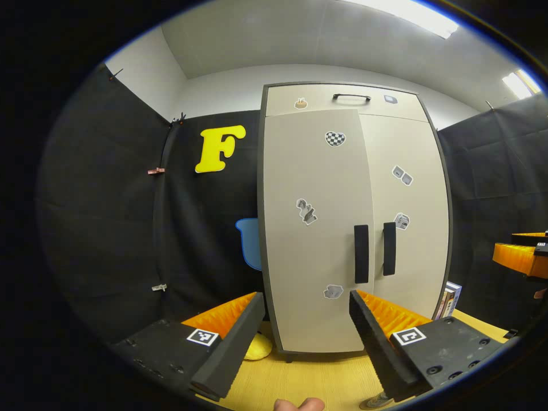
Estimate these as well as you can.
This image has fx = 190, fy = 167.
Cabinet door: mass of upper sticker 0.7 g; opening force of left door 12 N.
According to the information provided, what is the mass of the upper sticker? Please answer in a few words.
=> 0.7 g
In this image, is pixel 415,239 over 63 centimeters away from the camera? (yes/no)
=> no
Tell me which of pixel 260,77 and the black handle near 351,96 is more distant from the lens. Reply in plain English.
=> Pixel 260,77, it's more distant.
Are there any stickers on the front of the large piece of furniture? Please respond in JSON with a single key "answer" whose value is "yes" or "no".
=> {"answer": "yes"}
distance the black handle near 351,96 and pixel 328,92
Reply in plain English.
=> ~7.8 centimeters
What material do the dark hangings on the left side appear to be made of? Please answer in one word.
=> Fabric
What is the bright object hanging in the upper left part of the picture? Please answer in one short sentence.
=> It is a yellow letter F.
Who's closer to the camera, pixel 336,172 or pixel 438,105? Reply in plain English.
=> It looks like pixel 336,172 is nearer.
